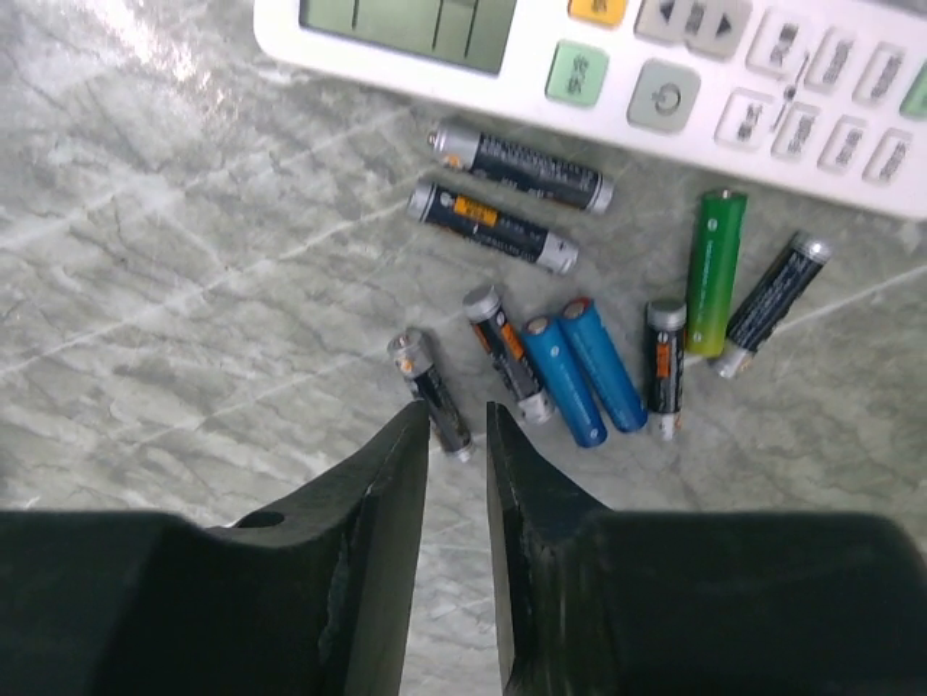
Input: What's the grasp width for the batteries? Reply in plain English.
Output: The width of the batteries is 1.0 cm.
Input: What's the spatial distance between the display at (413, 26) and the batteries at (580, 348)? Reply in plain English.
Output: The Euclidean distance from the display to the batteries measures 8.5 cm.
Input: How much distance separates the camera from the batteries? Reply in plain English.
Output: The batteries have a depth from the camera of 15.1 cm.
